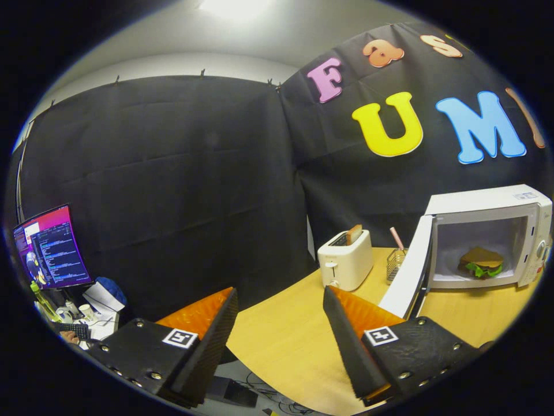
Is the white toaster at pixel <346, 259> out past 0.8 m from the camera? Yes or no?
no

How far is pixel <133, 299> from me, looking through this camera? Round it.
0.56 m

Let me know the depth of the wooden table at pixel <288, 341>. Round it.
0.33 m

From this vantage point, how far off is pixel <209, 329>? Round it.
0.07 m

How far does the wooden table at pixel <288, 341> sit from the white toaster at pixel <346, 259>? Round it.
0.28 m

